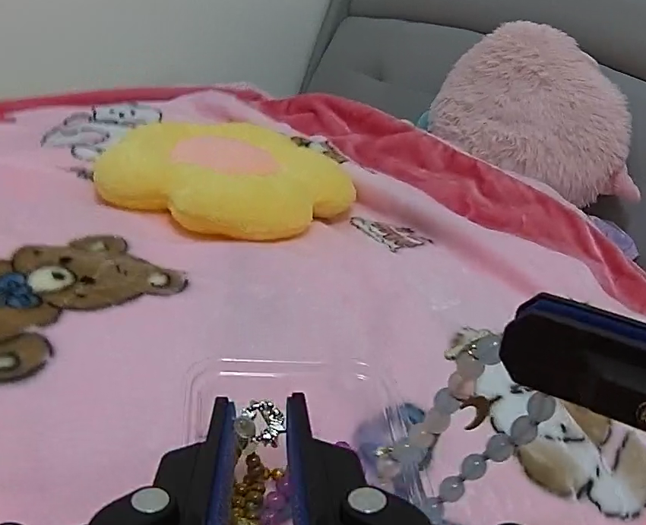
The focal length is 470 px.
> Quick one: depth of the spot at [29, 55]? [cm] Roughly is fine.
Roughly 89 cm from the viewpoint.
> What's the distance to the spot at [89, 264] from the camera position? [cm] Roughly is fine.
Looks like 36 cm.
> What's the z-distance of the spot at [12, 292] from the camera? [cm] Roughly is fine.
Its depth is about 30 cm.
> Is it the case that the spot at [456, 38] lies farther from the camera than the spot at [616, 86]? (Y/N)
Y
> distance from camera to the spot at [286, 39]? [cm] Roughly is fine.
134 cm from the camera.
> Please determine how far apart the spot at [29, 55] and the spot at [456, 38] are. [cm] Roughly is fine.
I'd say 105 cm.
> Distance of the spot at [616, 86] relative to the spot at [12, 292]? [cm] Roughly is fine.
approx 94 cm
